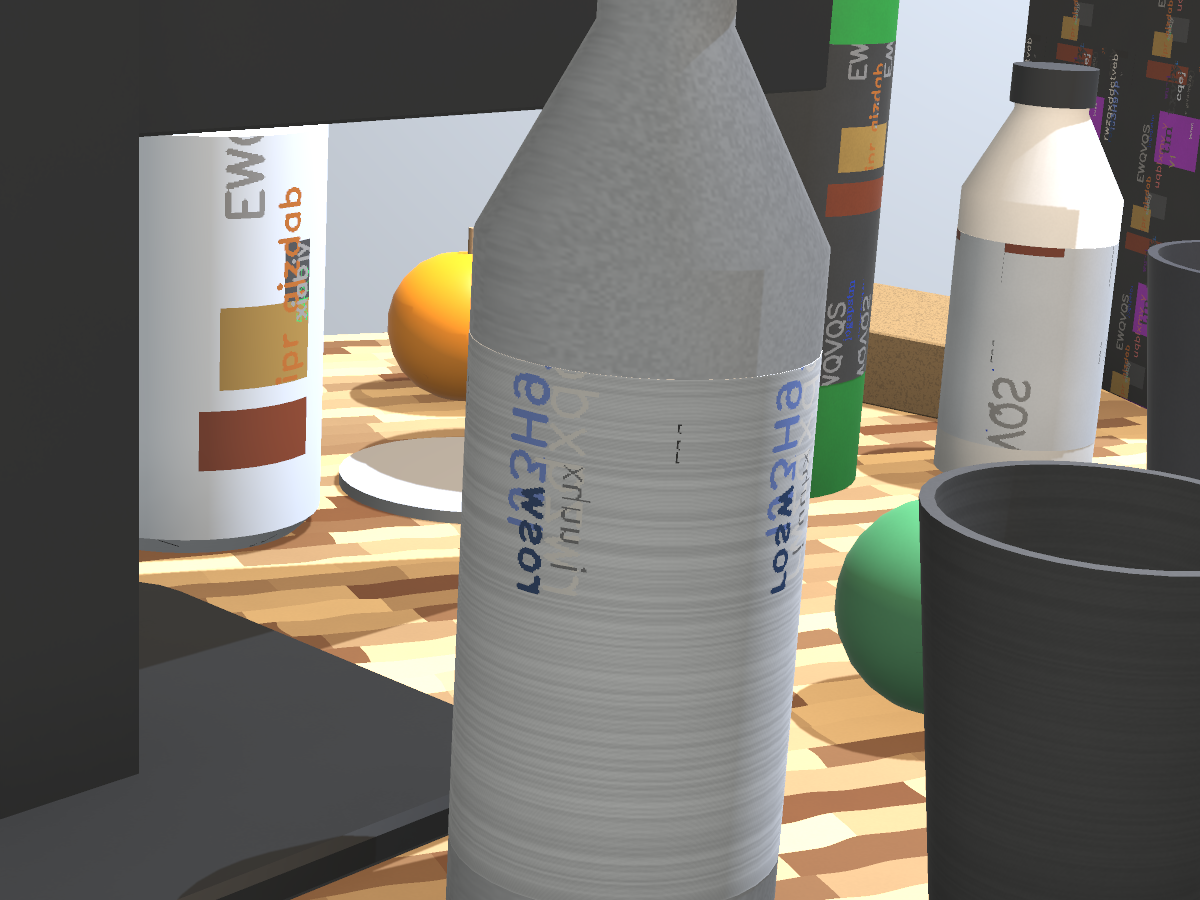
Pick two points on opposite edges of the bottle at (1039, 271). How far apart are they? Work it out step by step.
Physical size ≈ 5.6 cm
Edge pixels: (954, 262), (1114, 279)
Size in pixels = √((1114 - 954)² + (279 - 262)²) = 161 px
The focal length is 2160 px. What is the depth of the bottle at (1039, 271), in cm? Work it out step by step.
Depth = focal length · physical size / size in pixels = 2160 · 5.6 / 161 = 75.1 cm
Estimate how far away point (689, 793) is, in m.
0.411
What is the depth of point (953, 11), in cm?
346.1
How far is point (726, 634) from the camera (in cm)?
40.5
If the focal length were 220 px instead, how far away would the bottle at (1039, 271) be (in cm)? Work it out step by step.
Depth = focal length · physical size / size in pixels = 220 · 5.6 / 161 = 7.7 cm
